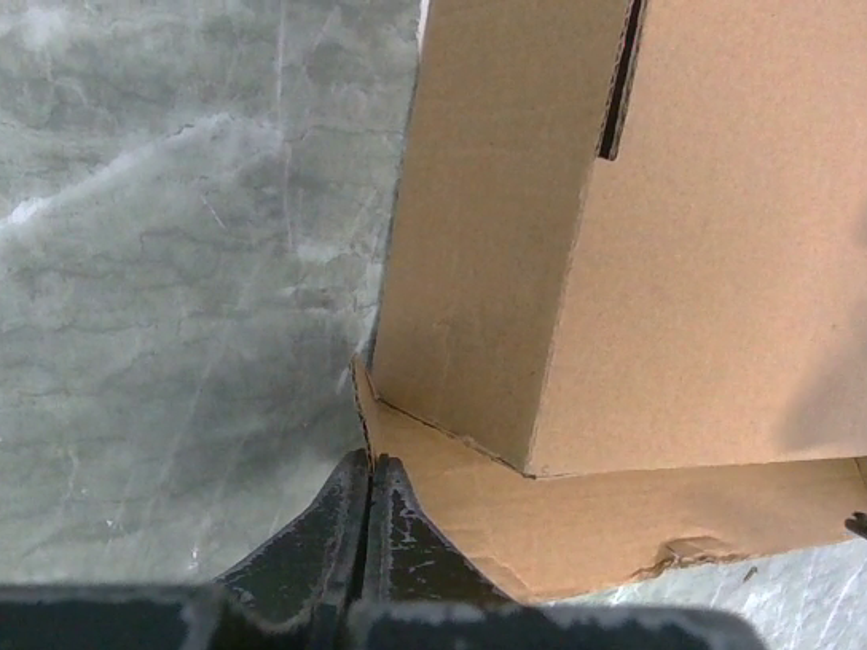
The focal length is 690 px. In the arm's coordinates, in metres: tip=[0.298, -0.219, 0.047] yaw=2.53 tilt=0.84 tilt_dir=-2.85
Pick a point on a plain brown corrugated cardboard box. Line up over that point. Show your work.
Plain brown corrugated cardboard box: at (662, 327)
Spot straight below the gripper: (305, 424)
Offset right in the picture ≈ 0.051 m
Offset up in the picture ≈ 0.031 m
Picture right, in the arm's axes = (cos(yaw), sin(yaw)) = (cos(2.53), sin(2.53)) = (-0.819, 0.574)
Picture up, in the arm's axes = (-sin(yaw), cos(yaw)) = (-0.574, -0.819)
Move = offset right * picture right + offset up * picture up = 0.051 * (-0.819, 0.574) + 0.031 * (-0.574, -0.819) = (-0.060, 0.004) m
New position = tip + move = (0.298, -0.219) + (-0.060, 0.004) = (0.238, -0.215) m
Length of the move = sqrt((-0.060)^2 + 0.004^2) = 0.060 m
Already lined up (within 0.02 m)? 0.060 >= 0.02, so no
